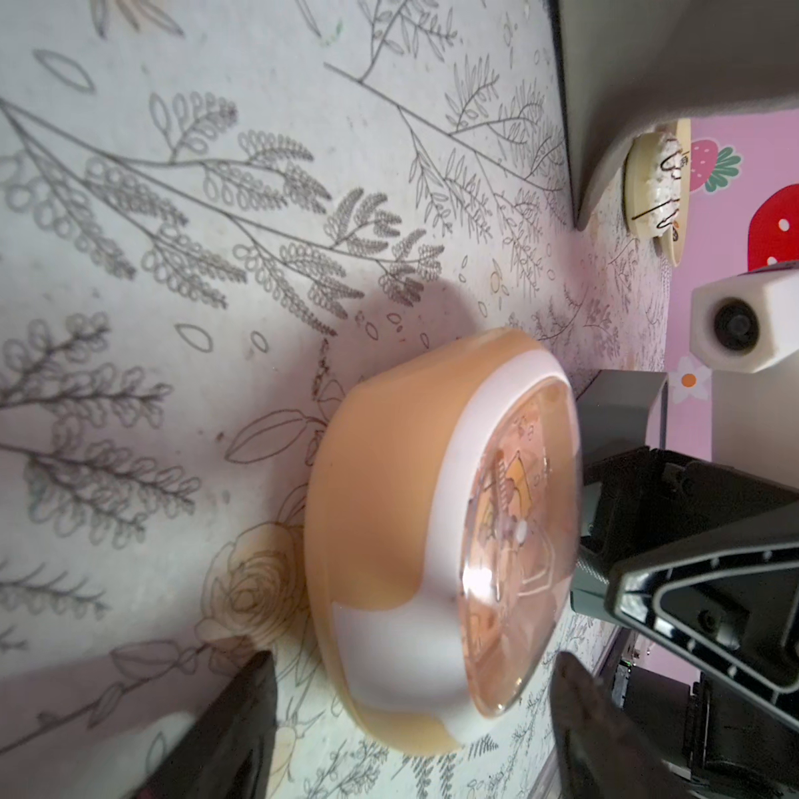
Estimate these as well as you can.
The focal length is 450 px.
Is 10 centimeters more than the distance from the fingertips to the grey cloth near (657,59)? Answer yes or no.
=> No.
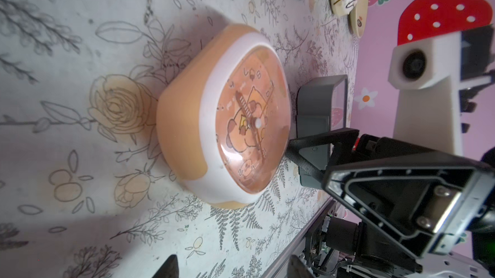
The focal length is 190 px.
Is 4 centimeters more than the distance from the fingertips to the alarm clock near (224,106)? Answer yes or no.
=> No.
